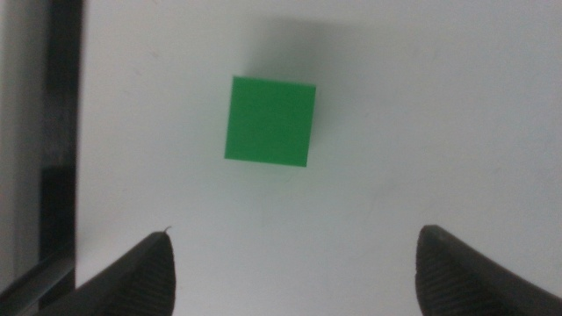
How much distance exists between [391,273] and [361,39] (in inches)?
6.74

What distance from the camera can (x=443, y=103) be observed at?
0.927ft

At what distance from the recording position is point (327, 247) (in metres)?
0.293

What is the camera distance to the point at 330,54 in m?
0.276

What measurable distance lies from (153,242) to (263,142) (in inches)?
5.07

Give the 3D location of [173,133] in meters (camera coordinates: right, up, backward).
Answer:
(-0.079, 0.018, -0.279)

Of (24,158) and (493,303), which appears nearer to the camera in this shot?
(493,303)

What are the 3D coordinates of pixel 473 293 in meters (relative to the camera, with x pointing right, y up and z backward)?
(0.041, -0.029, -0.086)

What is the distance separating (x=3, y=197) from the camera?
0.275 m

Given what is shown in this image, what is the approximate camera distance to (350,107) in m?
0.281

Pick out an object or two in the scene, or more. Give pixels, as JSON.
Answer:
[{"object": "dark strip", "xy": [61, 132]}]

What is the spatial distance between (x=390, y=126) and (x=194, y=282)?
0.182 meters

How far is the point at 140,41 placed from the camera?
27.2 cm

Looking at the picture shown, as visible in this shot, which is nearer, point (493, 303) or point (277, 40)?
point (493, 303)

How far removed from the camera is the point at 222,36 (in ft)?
0.892

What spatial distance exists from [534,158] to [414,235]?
0.337 ft

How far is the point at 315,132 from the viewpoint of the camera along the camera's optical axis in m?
0.283

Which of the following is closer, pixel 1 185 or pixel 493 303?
pixel 493 303
